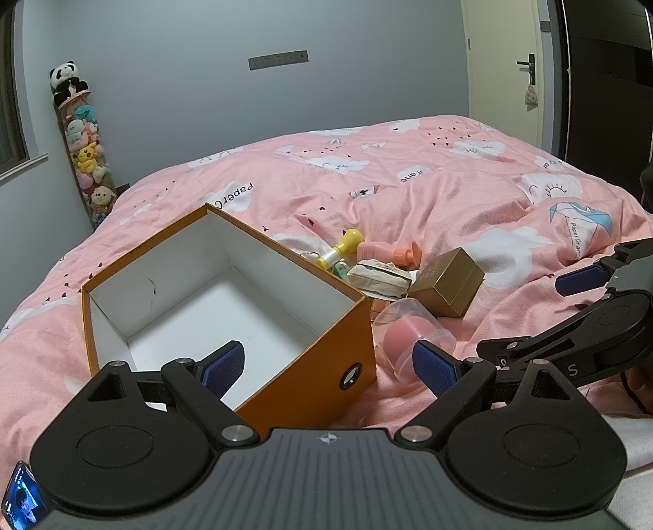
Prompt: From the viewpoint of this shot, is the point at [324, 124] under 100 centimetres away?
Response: No

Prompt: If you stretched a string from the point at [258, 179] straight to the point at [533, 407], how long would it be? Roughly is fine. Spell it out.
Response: Seventy-two centimetres

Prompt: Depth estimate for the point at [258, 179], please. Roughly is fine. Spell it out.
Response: Seventy centimetres

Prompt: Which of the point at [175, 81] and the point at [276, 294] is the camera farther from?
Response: The point at [175, 81]

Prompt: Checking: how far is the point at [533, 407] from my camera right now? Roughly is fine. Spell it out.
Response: Six centimetres

